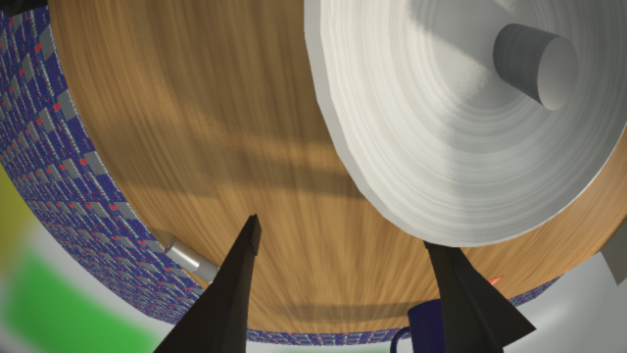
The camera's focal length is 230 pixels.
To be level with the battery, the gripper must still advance 0.5 centimetres.
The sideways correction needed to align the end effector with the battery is 11.5 centimetres left.
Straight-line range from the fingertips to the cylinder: 11.2 centimetres.
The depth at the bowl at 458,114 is 8.8 centimetres.
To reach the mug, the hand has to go right.
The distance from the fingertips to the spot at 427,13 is 10.4 centimetres.
